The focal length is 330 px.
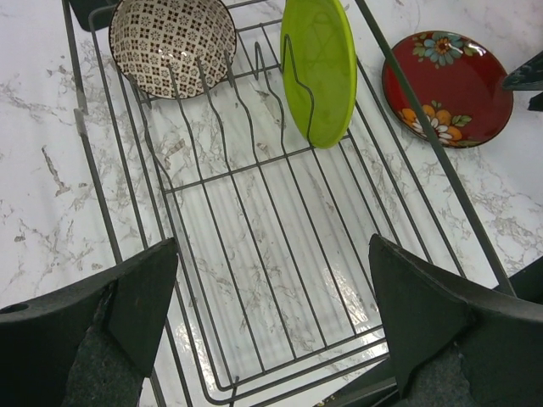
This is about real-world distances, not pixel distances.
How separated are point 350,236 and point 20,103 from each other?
400mm

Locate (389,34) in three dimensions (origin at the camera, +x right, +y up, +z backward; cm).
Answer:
(14.6, 22.2, -42.8)

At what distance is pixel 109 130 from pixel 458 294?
38.7 centimetres

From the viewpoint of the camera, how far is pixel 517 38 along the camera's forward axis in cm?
43.7

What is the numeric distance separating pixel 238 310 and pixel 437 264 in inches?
8.38

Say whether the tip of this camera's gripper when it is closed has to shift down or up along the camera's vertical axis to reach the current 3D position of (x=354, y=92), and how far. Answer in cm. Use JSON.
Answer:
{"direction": "up", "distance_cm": 10.8}

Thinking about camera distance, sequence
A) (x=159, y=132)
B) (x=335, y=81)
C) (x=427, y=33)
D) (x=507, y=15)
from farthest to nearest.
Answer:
(x=507, y=15) > (x=427, y=33) > (x=159, y=132) > (x=335, y=81)

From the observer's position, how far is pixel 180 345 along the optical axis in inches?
12.46

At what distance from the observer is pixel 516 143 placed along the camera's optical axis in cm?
39.5

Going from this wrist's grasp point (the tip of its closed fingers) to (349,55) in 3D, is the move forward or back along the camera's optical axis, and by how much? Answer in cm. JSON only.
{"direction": "forward", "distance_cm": 10.0}

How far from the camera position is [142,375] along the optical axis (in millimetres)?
110

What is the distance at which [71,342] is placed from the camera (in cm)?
7.2

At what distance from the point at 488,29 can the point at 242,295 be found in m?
0.467

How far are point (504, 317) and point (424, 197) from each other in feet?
1.089

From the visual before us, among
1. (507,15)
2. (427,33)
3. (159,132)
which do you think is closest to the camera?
(159,132)

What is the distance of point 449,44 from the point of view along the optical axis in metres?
0.412

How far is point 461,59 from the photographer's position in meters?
0.411

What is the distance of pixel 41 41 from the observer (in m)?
0.399

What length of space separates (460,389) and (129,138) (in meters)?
0.378

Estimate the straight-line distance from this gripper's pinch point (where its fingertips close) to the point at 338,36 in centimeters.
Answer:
19.1

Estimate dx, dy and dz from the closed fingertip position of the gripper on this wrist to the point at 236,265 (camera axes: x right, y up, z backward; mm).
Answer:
(-39, -43, -190)

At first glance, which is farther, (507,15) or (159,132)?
(507,15)

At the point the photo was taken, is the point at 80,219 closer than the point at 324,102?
No

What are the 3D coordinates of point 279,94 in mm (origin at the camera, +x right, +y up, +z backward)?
(4, 131, -395)

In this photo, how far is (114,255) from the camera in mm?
321

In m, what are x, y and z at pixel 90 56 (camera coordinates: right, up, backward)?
(-0.224, 0.179, -0.396)

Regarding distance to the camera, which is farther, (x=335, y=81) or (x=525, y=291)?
(x=525, y=291)
